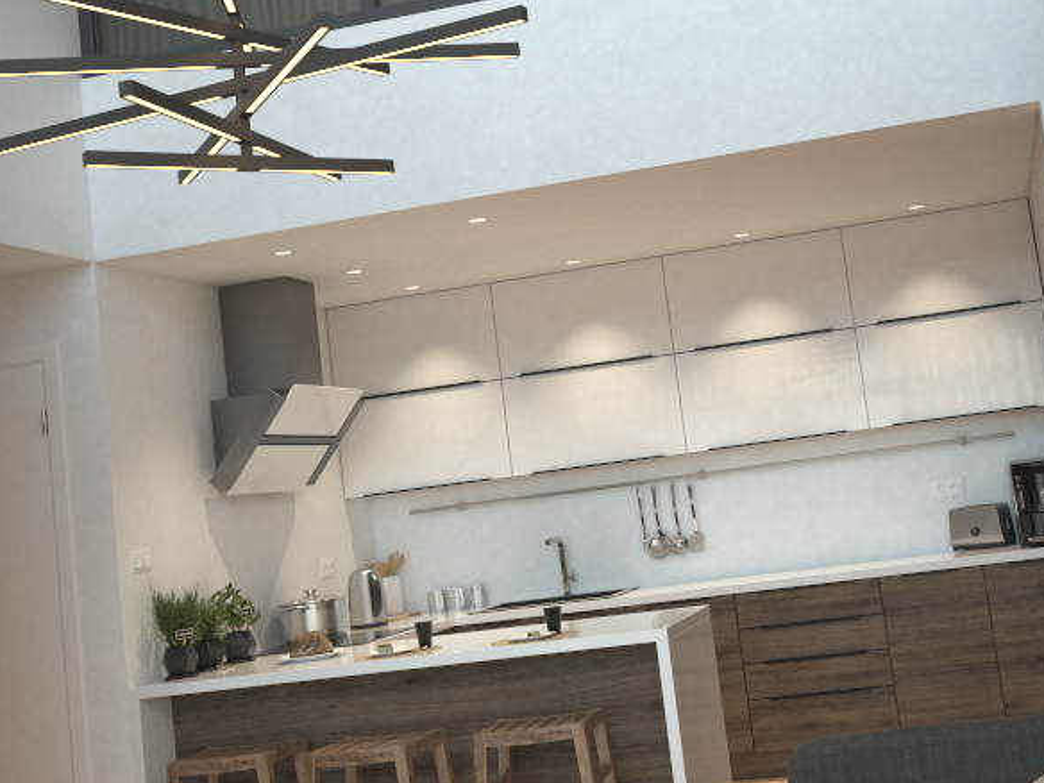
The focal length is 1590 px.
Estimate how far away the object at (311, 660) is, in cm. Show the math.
Edge pixels: (278, 665), (353, 654)
Physical span ≈ 28.1 cm
Span in pixels = √((353 - 278)² + (665 - 654)²) = 76 px
Depth = focal length · physical span / span in pixels = 1590 · 28.1 / 76 = 587.9 cm
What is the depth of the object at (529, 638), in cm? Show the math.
Edge pixels: (493, 643), (577, 634)
Physical span ≈ 29.7 cm
Span in pixels = √((577 - 493)² + (643 - 634)²) = 84 px
Depth = focal length · physical span / span in pixels = 1590 · 29.7 / 84 = 562.2 cm
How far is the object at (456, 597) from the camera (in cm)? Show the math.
Edge pixels: (427, 606), (485, 599)
Physical span ≈ 28.8 cm
Span in pixels = √((485 - 427)² + (606 - 599)²) = 58 px
Depth = focal length · physical span / span in pixels = 1590 · 28.8 / 58 = 789.5 cm
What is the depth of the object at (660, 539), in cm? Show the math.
Edge pixels: (671, 480), (683, 553)
Physical span ≈ 35.8 cm
Span in pixels = √((683 - 671)² + (553 - 480)²) = 74 px
Depth = focal length · physical span / span in pixels = 1590 · 35.8 / 74 = 769.2 cm
